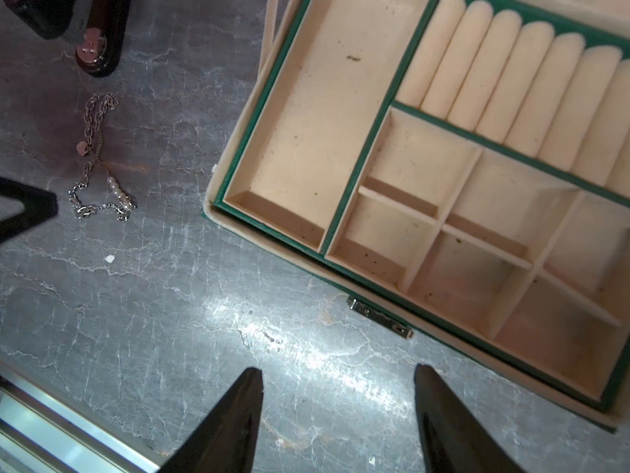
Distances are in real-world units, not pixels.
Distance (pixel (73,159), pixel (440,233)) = 307mm
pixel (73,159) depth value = 249mm
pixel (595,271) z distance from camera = 126mm
